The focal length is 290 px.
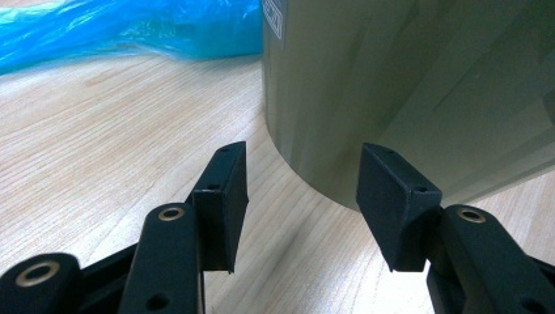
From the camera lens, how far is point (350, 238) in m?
0.155

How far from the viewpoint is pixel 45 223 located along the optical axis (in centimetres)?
14.3

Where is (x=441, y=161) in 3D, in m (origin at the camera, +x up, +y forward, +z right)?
(-0.001, 0.095, 0.055)

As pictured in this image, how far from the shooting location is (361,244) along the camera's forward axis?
6.06 inches

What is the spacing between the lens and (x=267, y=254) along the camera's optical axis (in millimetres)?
146

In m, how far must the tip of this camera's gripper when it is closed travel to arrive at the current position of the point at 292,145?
0.046

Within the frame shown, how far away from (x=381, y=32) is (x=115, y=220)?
5.87 inches

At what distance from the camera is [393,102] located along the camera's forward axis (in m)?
0.097

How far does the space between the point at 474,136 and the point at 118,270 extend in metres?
0.112

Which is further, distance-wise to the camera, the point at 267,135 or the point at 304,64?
the point at 267,135

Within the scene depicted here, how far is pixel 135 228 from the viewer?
14.6 cm

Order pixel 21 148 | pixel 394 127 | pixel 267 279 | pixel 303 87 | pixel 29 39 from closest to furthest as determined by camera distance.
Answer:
pixel 394 127
pixel 303 87
pixel 267 279
pixel 21 148
pixel 29 39

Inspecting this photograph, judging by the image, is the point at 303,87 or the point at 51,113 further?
the point at 51,113

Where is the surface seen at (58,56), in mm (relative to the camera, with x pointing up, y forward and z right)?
(72, 203, -158)

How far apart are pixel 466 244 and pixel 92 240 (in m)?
0.158

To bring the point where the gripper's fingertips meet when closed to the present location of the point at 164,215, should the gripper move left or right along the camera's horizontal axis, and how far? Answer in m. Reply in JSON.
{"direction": "left", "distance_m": 0.038}

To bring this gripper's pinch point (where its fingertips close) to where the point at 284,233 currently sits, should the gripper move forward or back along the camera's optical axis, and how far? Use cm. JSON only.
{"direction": "forward", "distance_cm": 3.9}

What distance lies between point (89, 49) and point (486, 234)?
0.255m

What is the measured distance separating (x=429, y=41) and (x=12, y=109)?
23.0cm

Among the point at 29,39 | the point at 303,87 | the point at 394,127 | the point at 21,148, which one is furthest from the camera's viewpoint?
the point at 29,39

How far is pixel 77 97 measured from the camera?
18.6 centimetres

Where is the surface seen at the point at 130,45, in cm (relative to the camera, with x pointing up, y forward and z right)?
(8.6, 21.6, -11.3)

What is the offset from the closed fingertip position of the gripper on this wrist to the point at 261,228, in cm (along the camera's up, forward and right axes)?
(-3.1, 3.9, -1.8)

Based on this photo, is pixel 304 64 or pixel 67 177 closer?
pixel 304 64

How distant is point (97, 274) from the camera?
0.063 meters

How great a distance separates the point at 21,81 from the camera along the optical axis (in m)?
0.189

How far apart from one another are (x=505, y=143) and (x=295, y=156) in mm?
95
